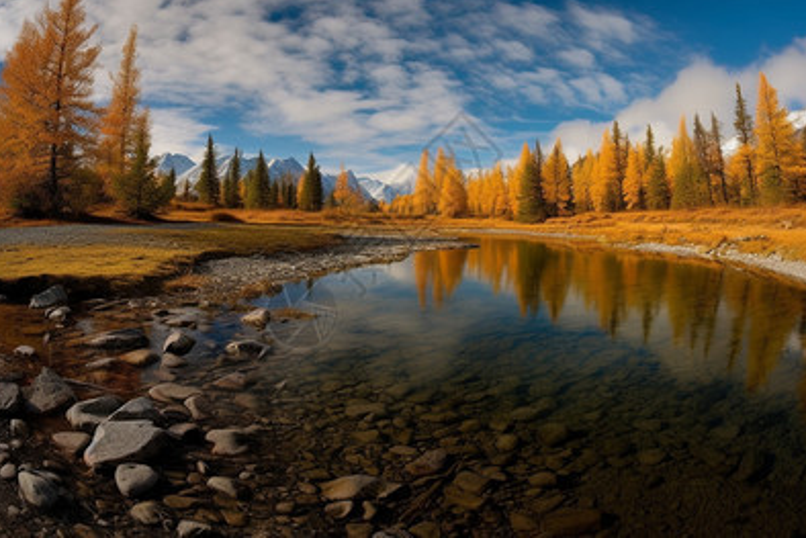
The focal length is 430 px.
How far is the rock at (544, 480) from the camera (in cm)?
528.1
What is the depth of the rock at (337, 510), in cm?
450.4
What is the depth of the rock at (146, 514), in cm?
408.4
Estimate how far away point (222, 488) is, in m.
4.674
